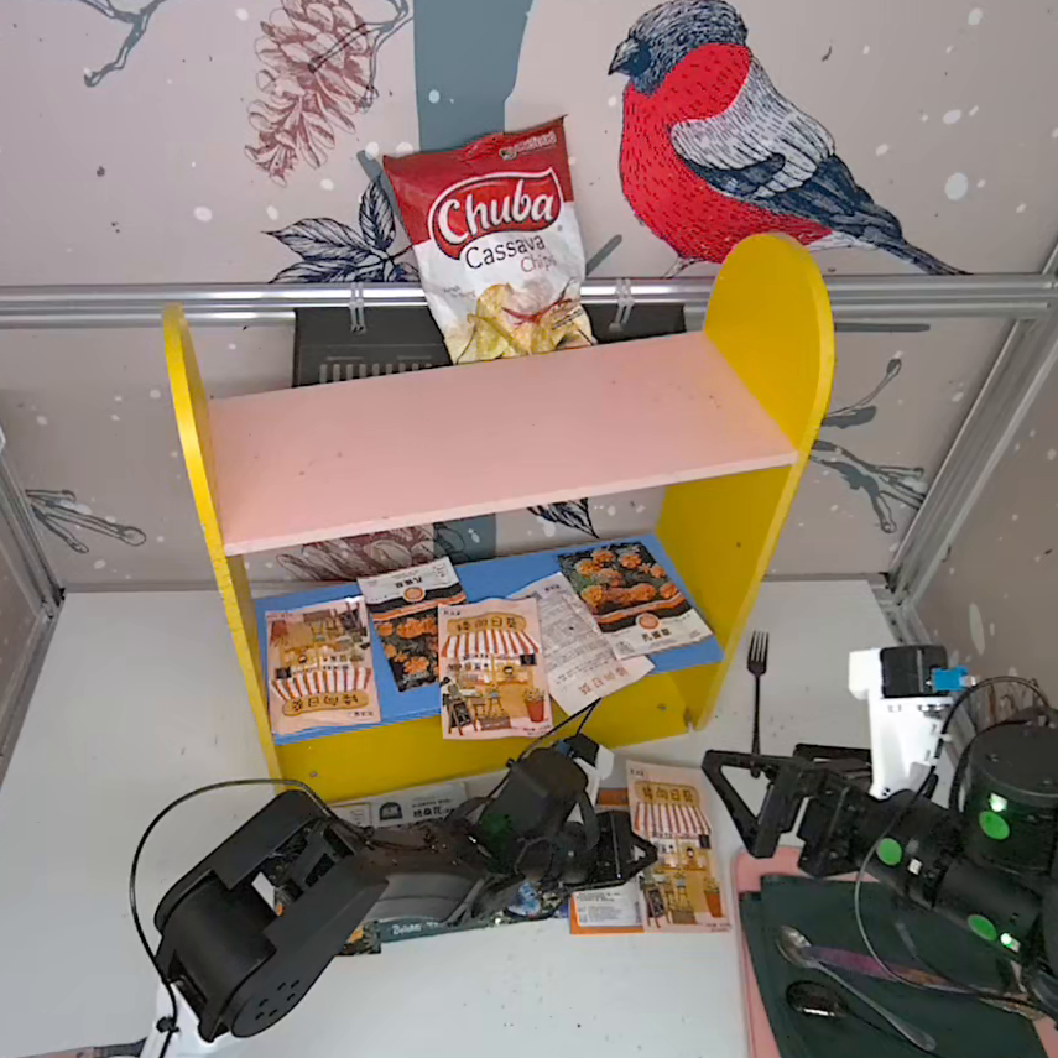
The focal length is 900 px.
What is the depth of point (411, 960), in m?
0.900
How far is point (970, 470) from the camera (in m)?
1.115
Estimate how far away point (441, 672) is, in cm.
94.8
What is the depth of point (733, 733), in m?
1.080
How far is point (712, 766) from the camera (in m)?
0.601
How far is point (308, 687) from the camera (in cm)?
93.6
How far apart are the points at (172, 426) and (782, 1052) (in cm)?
75.9
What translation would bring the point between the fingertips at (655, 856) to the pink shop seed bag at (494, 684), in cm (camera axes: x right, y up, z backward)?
-16.1, 17.3, -3.1
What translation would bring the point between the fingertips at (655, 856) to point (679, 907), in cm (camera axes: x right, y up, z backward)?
2.4, -5.0, 0.5
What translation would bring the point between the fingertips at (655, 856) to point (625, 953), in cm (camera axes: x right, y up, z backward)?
-3.1, -9.6, 0.5
